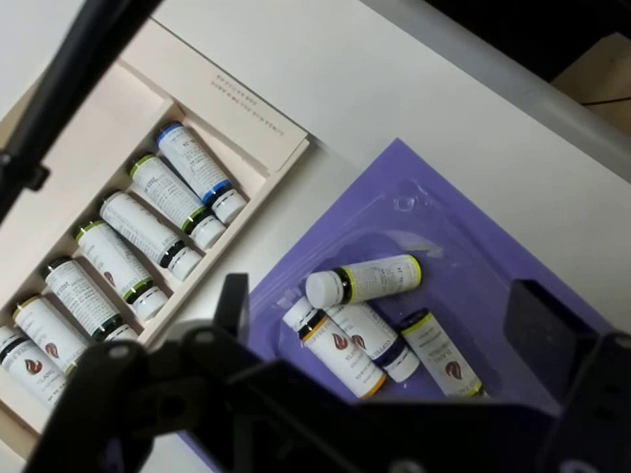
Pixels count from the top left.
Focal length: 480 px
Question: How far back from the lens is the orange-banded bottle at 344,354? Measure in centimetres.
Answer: 31.1

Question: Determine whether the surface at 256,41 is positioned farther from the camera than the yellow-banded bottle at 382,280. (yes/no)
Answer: Yes

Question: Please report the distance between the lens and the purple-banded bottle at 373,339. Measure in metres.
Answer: 0.313

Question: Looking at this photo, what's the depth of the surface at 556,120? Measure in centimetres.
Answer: 36.2

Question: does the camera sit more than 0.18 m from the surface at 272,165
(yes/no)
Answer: Yes

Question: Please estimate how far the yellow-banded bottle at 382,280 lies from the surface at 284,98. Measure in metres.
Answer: 0.154

